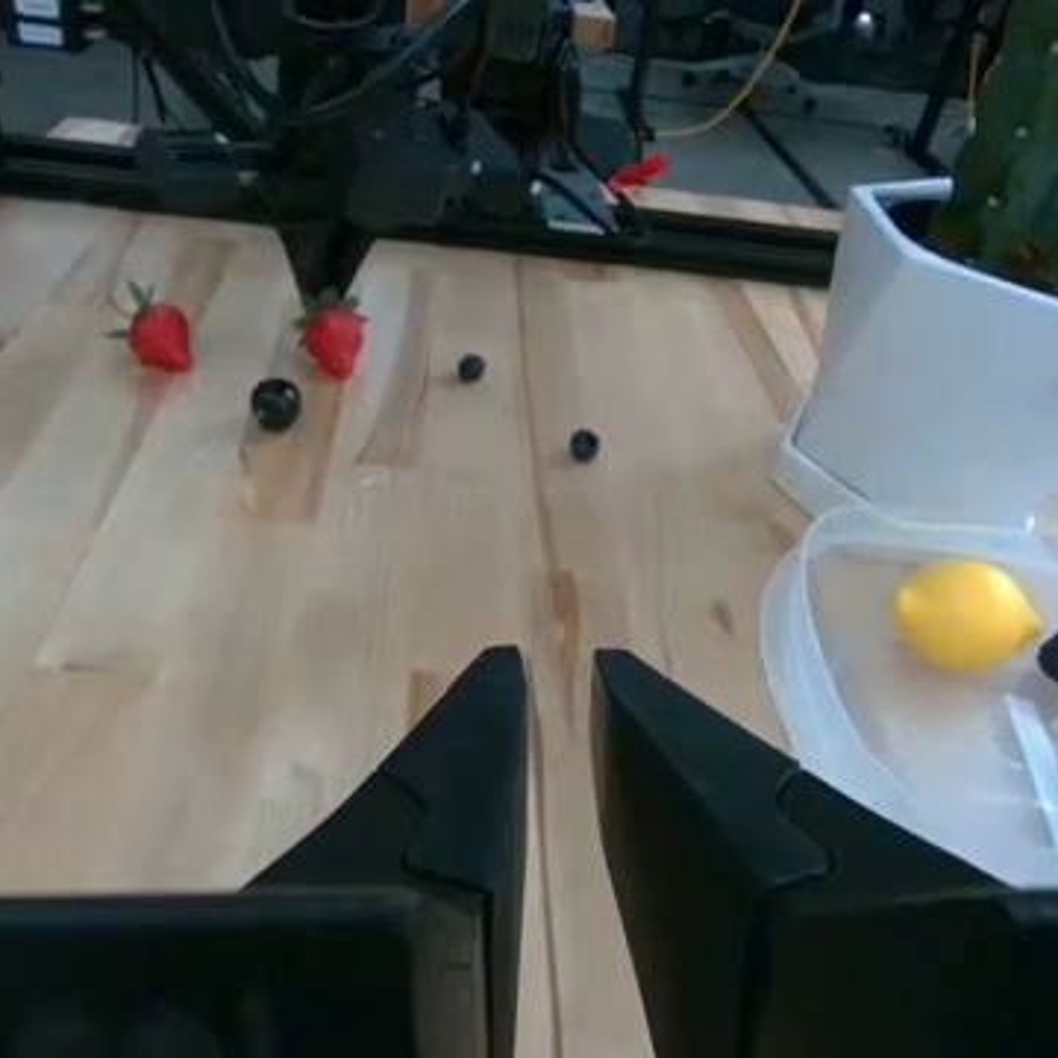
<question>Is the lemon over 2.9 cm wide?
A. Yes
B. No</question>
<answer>A.</answer>
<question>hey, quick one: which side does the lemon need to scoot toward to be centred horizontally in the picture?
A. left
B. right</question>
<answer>A.</answer>
